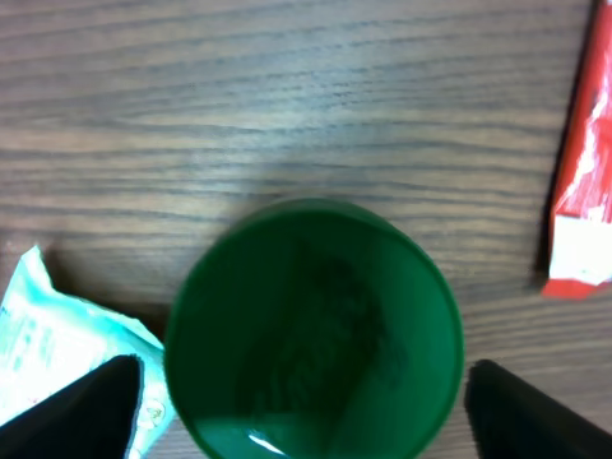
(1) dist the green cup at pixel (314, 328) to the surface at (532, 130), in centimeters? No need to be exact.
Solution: approximately 14 cm
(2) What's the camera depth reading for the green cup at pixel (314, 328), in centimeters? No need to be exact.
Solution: approximately 9 cm
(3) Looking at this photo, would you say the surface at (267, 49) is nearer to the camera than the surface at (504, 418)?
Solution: nope
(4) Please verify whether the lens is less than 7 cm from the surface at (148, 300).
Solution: nope
